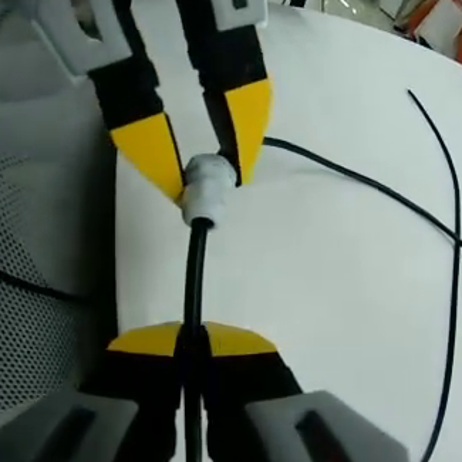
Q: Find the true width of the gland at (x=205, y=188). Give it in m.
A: Looks like 0.018 m.
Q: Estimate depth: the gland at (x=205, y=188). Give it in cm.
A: About 11.7 cm.
